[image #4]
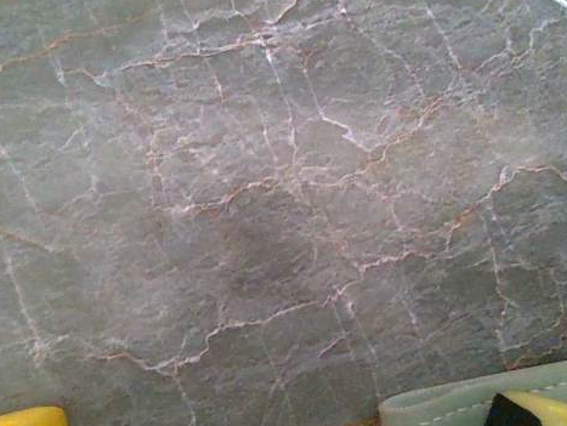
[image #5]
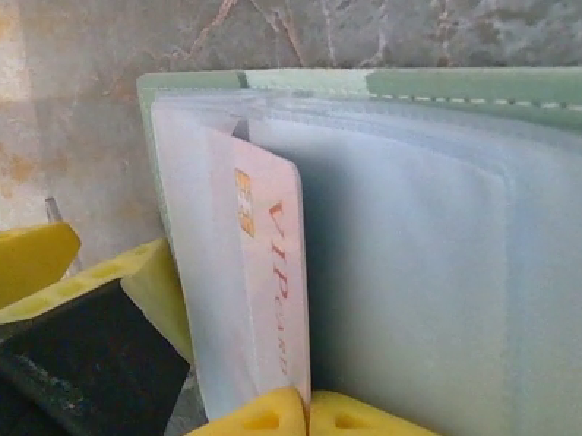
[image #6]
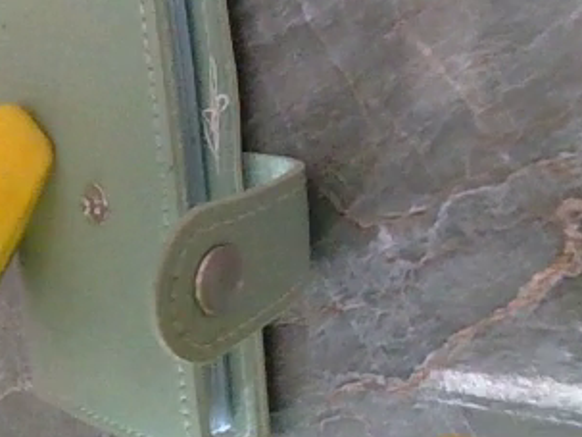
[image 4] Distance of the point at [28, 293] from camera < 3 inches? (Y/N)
N
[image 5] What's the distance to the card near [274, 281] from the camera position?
4.3 inches
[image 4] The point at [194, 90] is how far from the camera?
3.9 inches
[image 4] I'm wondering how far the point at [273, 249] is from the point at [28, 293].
2.0 inches
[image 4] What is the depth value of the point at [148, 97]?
3.9 inches
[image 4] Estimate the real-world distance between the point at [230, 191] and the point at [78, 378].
1.9 inches
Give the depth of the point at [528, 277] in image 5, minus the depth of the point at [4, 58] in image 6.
-4.3 inches
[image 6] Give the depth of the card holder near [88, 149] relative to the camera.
6.2 inches
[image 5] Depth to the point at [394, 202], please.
3.2 inches
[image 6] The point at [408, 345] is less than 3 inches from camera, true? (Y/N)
N
